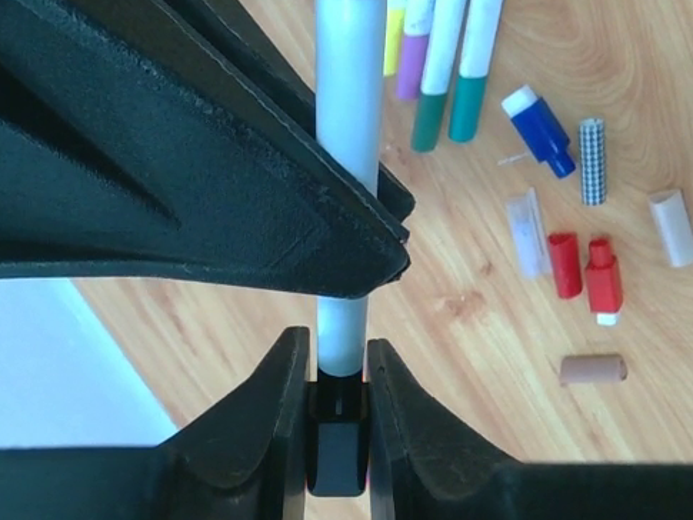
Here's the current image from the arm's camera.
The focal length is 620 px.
Depth reading at the spot at pixel (673, 96)? Roughly is fine. Answer in a sentence.
=> That's 0.23 meters.
Say the depth of the spot at pixel (25, 2). Roughly is fine. Tell me briefly.
=> Around 0.07 meters.
Is the spot at pixel (549, 210) in front of the spot at pixel (373, 350), as seen from the camera?
=> No.
Which sits in front relative to the camera, the spot at pixel (685, 159) or the spot at pixel (262, 392)? Tell me briefly.
=> The spot at pixel (262, 392).
The spot at pixel (589, 332) — depth? Roughly is fine. Tell me briefly.
=> Maybe 0.30 meters.
What distance separates the spot at pixel (673, 96) from the spot at pixel (373, 350)? Roughly is fine. Answer in a sentence.
=> My estimate is 0.18 meters.
